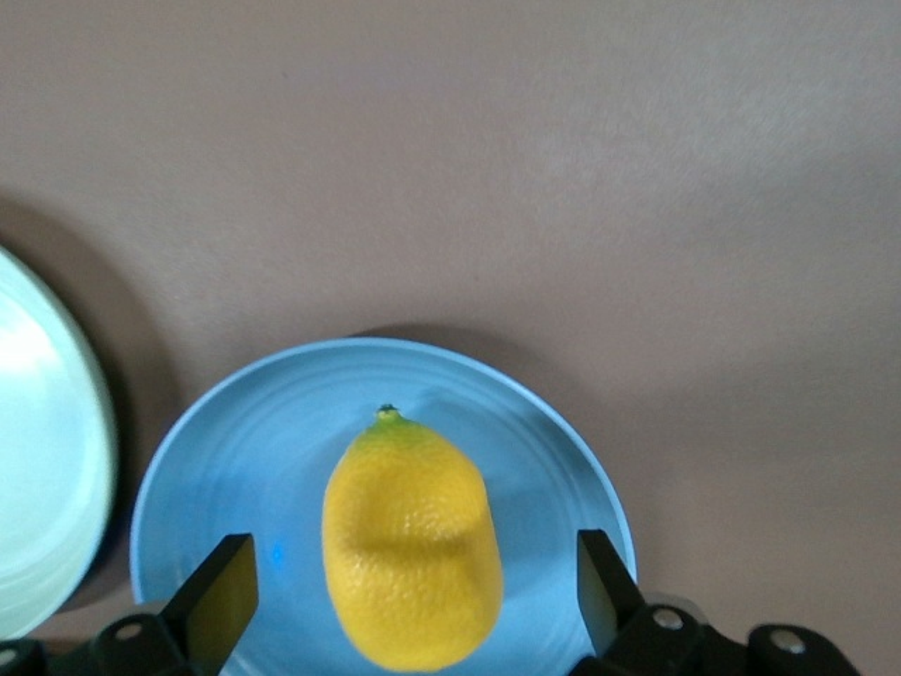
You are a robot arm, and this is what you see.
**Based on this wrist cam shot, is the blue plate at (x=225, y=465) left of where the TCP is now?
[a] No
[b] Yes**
[b] Yes

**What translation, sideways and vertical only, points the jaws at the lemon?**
Left 2 mm, then down 3 mm.

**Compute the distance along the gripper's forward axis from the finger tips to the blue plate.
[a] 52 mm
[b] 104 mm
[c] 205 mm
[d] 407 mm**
[a] 52 mm

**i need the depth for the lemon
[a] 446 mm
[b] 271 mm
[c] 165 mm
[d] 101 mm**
[c] 165 mm

